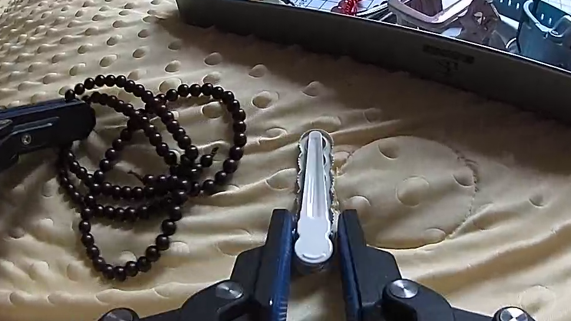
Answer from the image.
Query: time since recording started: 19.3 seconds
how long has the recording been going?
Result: 19.3 seconds
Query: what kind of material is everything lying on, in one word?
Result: fabric
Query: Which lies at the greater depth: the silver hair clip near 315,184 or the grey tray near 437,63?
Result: The grey tray
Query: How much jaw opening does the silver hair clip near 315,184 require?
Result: 0.014 metres
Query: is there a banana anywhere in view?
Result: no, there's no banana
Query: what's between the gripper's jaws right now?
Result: a long, narrow, shiny white and silver piece that looks like a hair clip is between the jaws.
